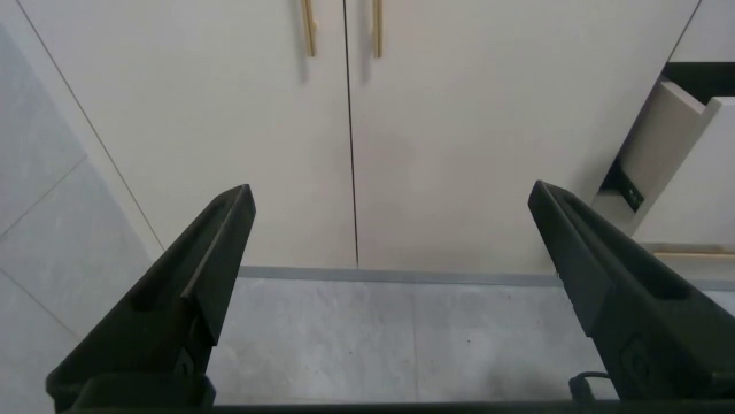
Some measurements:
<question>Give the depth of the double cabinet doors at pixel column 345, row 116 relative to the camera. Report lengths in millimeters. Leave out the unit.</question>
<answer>529</answer>
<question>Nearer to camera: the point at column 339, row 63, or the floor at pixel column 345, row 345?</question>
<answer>point at column 339, row 63</answer>
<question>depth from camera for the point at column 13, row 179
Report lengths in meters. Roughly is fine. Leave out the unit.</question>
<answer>0.48</answer>
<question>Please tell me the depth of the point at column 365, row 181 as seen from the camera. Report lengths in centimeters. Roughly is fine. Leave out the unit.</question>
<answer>61</answer>
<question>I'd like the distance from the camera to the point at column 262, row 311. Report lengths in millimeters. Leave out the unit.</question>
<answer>809</answer>
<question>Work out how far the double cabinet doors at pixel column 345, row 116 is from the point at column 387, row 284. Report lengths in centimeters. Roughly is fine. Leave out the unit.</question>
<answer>44</answer>
